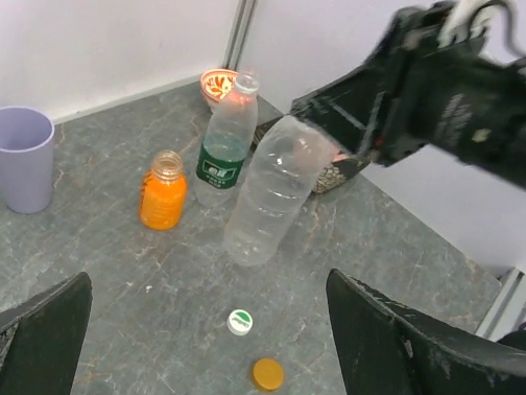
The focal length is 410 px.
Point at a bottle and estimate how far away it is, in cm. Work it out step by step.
Position in the image: (232, 125)
Edge pixels: (207, 132), (248, 146)
Apparent size = sqrt((248 - 207)^2 + (146 - 132)^2) = 43 px
Real size ≈ 6.1 cm
Depth = focal length * real size / apparent size = 410 * 6.1 / 43 = 58.2 cm
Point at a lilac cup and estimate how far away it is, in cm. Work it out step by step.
Position in the image: (16, 135)
Edge pixels: (16, 107), (16, 211)
Apparent size = 211 - 107 = 104 px
Real size ≈ 14.0 cm
Depth = focal length * real size / apparent size = 410 * 14.0 / 104 = 55.2 cm
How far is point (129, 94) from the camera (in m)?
0.817
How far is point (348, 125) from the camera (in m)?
0.300
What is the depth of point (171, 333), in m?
0.513
